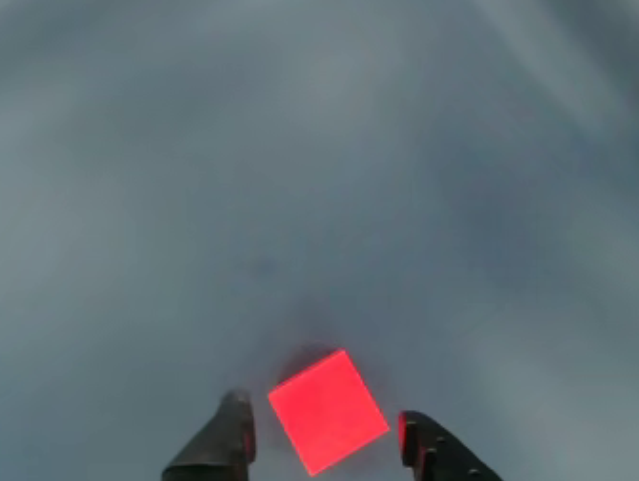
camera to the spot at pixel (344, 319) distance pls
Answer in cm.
17.9 cm
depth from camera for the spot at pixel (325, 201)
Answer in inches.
7.4 in
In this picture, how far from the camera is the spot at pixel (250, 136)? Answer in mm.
194 mm
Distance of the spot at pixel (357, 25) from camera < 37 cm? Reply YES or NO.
YES
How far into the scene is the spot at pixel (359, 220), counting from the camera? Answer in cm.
18.7 cm
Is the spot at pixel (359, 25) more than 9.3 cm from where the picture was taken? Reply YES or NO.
YES
